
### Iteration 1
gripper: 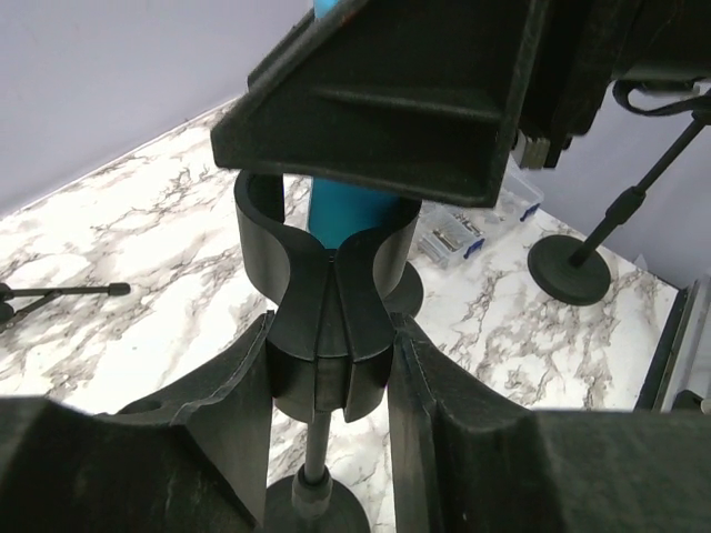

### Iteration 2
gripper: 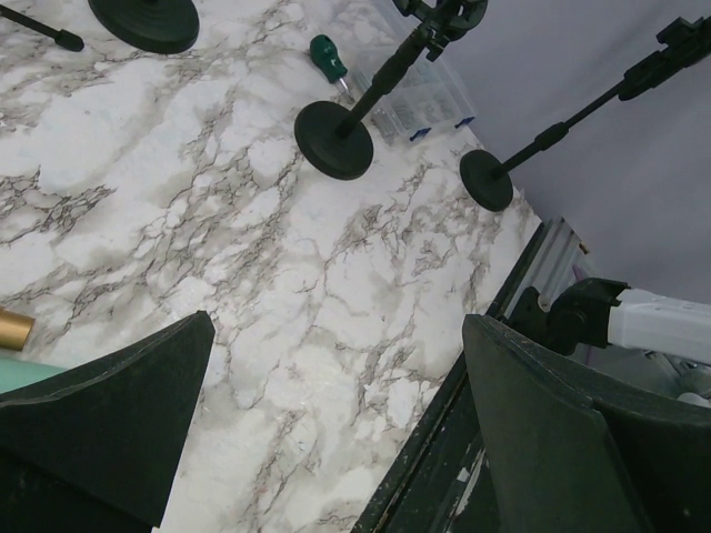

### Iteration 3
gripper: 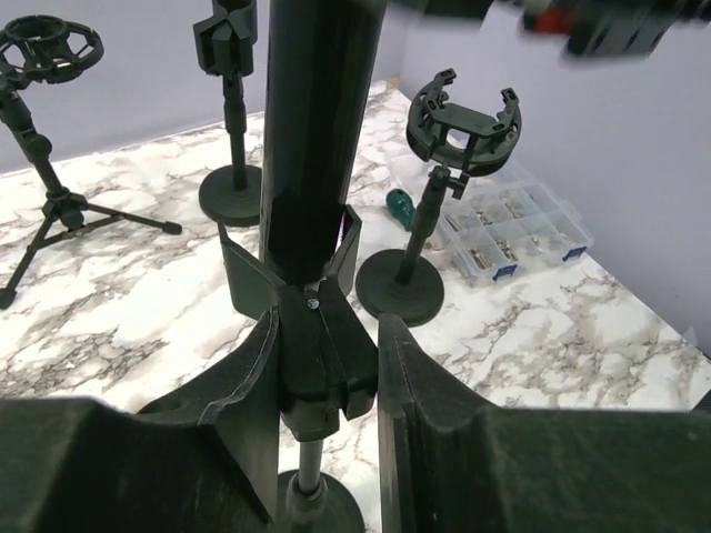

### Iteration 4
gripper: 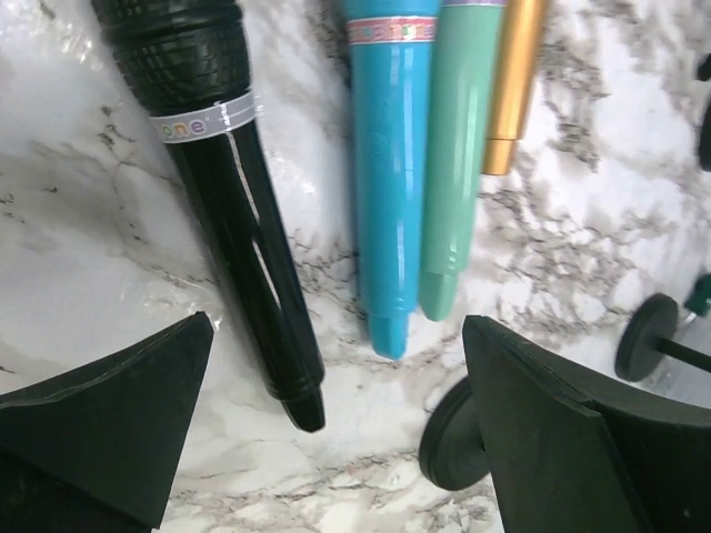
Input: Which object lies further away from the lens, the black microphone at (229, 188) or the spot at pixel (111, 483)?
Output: black microphone at (229, 188)
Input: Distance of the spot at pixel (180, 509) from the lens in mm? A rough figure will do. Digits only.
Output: 231
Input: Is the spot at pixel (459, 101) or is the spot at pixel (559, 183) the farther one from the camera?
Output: spot at pixel (559, 183)
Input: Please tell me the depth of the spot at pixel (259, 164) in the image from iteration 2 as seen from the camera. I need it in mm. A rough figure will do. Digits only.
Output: 486
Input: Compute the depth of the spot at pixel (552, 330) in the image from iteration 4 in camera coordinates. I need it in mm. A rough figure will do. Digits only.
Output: 388
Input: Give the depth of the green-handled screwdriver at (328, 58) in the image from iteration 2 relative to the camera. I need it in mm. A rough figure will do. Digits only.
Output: 579
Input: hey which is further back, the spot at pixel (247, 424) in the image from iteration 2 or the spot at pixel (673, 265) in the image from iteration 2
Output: spot at pixel (673, 265) in the image from iteration 2
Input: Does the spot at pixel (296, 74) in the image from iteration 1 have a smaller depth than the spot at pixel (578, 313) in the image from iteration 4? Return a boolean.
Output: true
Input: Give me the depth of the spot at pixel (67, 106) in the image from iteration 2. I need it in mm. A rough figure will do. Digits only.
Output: 393
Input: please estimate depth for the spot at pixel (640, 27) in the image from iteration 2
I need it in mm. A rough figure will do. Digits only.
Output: 585
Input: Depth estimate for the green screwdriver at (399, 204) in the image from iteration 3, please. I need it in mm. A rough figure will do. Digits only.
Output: 598
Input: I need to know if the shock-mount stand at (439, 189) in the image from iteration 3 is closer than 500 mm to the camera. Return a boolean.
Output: true
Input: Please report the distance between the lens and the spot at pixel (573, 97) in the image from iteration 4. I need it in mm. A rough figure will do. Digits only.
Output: 302
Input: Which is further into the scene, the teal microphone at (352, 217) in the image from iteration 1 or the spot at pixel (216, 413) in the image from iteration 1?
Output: teal microphone at (352, 217) in the image from iteration 1
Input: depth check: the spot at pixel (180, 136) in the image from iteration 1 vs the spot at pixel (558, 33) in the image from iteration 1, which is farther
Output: spot at pixel (180, 136) in the image from iteration 1
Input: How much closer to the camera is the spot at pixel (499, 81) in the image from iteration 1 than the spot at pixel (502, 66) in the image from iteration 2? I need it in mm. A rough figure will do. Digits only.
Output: 602
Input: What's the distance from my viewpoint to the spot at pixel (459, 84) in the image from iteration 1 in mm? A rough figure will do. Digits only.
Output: 106
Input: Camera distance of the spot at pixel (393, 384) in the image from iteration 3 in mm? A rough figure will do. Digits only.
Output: 86
